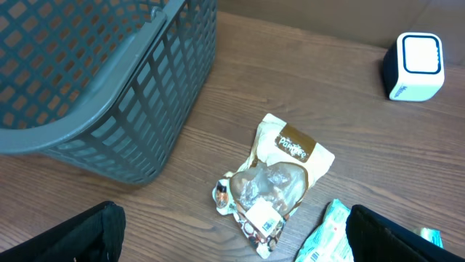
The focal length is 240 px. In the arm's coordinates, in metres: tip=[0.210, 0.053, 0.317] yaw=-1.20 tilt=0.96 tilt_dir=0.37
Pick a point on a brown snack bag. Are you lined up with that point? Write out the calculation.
Brown snack bag: at (259, 193)
Where the gripper would land, going straight down: (230, 250)
Offset right in the picture ≈ 0.046 m
Offset up in the picture ≈ 0.084 m
Picture right, in the arm's axes = (cos(yaw), sin(yaw)) = (cos(-1.20), sin(-1.20)) = (0.362, -0.932)
Picture up, in the arm's axes = (-sin(yaw), cos(yaw)) = (0.932, 0.362)
Move = offset right × picture right + offset up × picture up = 0.046 × (0.362, -0.932) + 0.084 × (0.932, 0.362) = (0.095, -0.012) m
New position = tip + move = (0.210, 0.053) + (0.095, -0.012) = (0.305, 0.041) m
Distance to move = √(0.095² + (-0.012)²) = 0.096 m
Lined up (within 0.02 m)? 0.096 ≥ 0.02, so no
